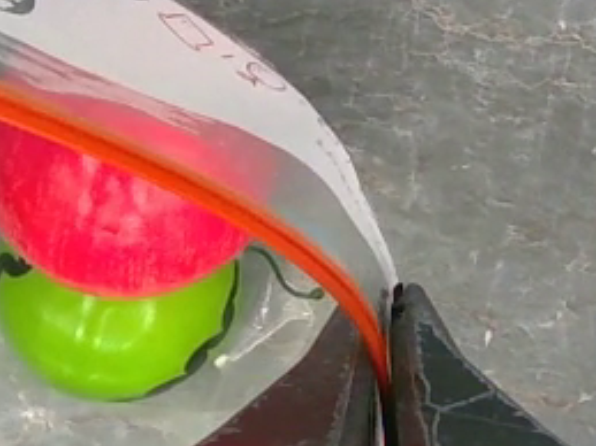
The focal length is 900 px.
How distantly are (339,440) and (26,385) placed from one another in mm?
308

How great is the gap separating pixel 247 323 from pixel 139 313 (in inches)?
3.64

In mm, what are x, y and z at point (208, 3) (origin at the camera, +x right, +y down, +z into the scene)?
(-35, -86, 356)

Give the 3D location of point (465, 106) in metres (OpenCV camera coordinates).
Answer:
(0.070, -0.048, 0.367)

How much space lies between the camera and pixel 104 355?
288 mm

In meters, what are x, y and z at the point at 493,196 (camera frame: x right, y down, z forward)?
(0.083, -0.011, 0.373)

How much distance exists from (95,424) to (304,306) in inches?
3.77

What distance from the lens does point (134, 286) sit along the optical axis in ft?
0.798

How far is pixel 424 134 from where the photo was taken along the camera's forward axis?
36.8cm

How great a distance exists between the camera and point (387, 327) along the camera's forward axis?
4.87 inches

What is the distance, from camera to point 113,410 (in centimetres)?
37.3

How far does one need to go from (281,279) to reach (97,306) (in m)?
0.101

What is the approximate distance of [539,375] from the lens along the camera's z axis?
0.383 meters

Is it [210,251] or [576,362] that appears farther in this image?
[576,362]

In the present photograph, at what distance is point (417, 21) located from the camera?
1.188ft

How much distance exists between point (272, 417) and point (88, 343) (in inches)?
8.05

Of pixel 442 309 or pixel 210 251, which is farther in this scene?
pixel 442 309

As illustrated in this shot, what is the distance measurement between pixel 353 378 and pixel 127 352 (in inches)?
7.76

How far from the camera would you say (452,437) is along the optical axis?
8.4 cm

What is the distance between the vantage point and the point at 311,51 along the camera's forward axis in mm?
361
